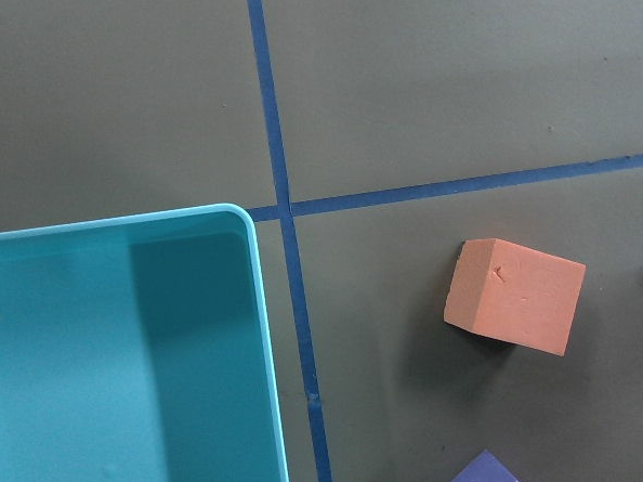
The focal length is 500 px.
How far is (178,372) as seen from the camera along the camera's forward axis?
13.76 inches

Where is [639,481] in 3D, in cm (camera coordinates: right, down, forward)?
(24.5, 18.5, 38.2)

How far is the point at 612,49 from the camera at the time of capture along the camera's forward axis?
0.384 m

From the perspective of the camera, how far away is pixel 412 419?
0.366 m

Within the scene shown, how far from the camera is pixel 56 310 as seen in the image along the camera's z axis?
13.50 inches

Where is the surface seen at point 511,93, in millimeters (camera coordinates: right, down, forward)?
(143, -111, 376)

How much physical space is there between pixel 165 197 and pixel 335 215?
119 millimetres

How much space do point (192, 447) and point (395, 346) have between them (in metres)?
0.159

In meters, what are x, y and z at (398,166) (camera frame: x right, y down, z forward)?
(0.057, -0.055, 0.367)

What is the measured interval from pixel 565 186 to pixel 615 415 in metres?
0.179

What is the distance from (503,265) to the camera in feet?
1.028

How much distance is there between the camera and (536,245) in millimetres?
376

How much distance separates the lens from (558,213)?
1.241ft

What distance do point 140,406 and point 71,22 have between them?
0.878 feet

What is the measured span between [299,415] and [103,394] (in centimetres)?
13.4

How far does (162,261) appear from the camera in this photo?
350 millimetres

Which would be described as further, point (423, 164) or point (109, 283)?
point (423, 164)

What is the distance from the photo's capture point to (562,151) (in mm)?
379

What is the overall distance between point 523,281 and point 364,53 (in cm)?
19.5
